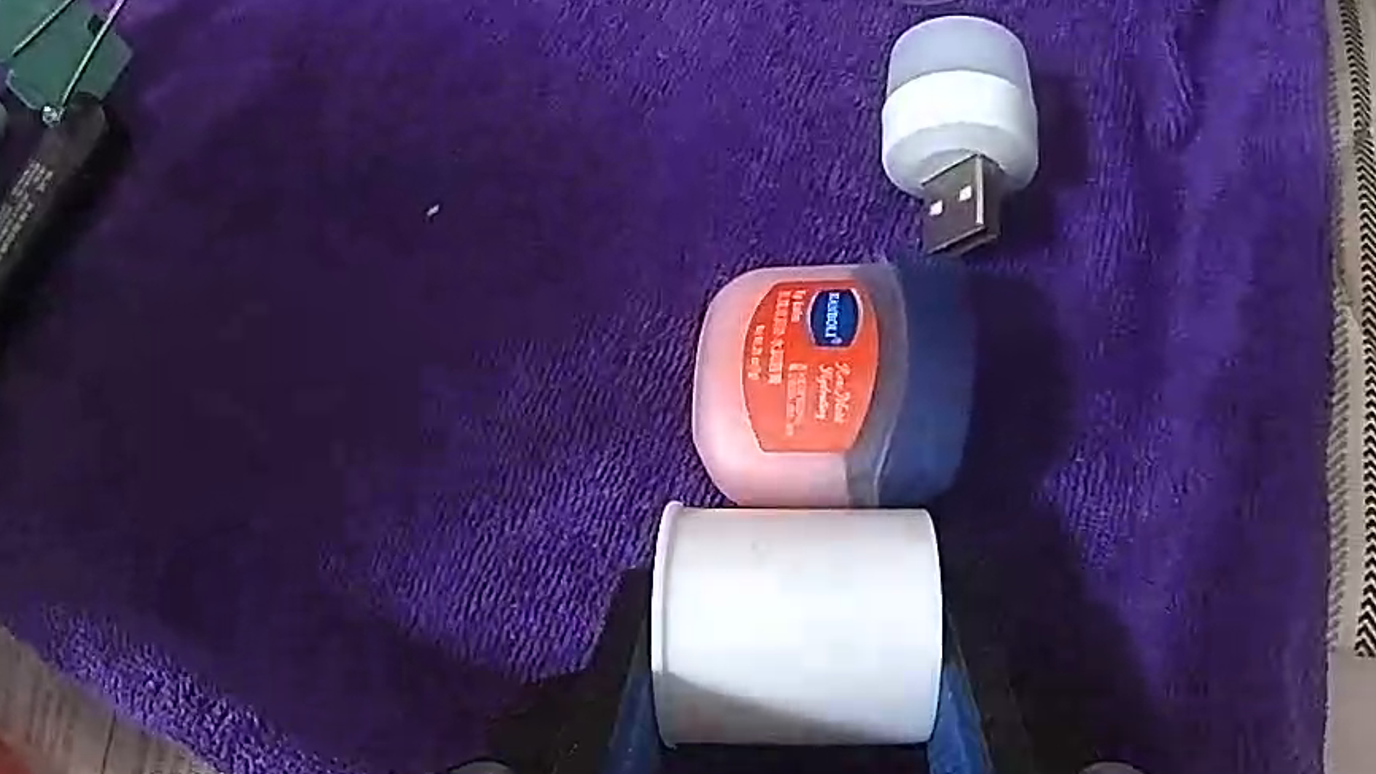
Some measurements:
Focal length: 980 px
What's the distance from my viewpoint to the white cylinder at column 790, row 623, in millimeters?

102 mm

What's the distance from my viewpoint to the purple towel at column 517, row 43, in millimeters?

172 mm

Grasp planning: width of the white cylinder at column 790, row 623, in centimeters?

3 cm

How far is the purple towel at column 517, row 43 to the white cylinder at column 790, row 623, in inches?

5 in

